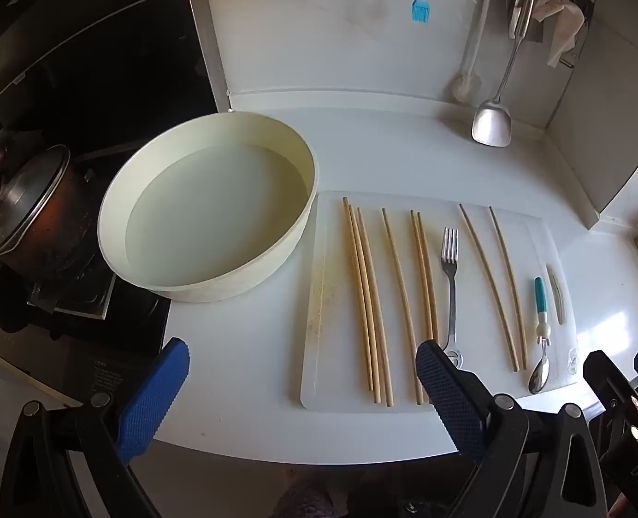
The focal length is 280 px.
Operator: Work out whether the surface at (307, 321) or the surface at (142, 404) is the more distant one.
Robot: the surface at (307, 321)
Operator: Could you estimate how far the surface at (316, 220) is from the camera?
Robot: roughly 36.0 cm
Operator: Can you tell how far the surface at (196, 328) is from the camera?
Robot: roughly 29.8 cm
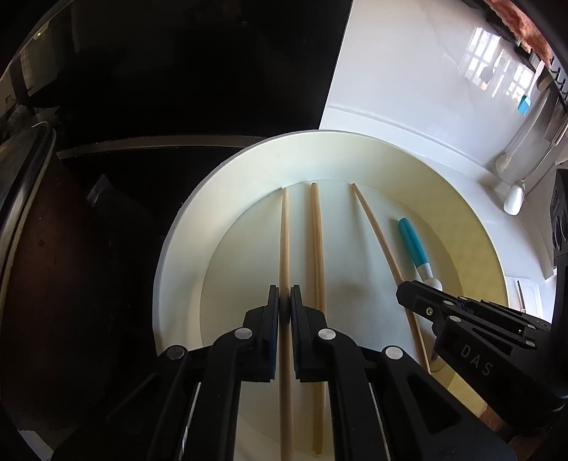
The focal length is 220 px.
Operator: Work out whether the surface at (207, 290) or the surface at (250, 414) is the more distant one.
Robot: the surface at (207, 290)
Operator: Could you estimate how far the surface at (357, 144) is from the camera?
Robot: roughly 18.9 cm
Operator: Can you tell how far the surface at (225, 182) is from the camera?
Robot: roughly 14.8 cm
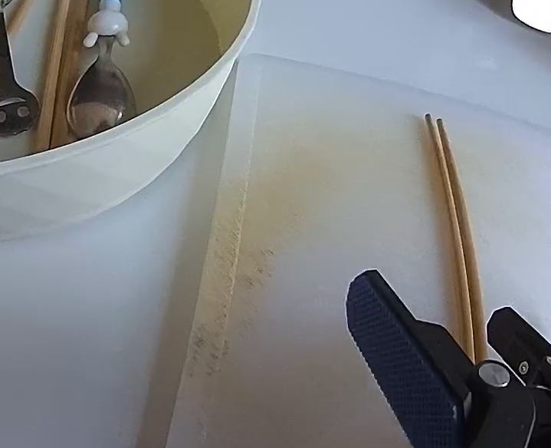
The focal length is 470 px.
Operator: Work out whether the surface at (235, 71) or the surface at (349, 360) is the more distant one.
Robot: the surface at (235, 71)
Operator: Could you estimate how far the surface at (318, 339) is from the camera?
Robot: roughly 20.5 cm
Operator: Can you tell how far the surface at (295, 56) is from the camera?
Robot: roughly 31.0 cm
